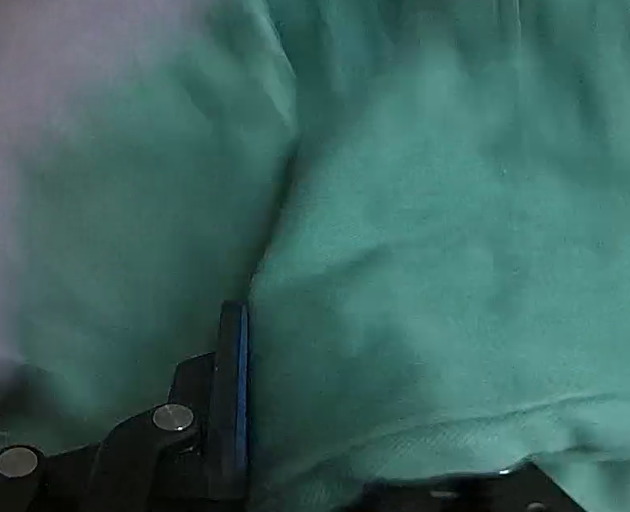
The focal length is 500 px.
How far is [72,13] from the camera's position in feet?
1.198

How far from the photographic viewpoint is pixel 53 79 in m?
0.352

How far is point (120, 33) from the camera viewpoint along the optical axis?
0.310m

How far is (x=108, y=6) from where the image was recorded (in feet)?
1.086

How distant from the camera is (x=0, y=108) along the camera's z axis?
40.1 centimetres

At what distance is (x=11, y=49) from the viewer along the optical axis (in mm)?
424

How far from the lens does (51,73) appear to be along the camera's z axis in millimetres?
358
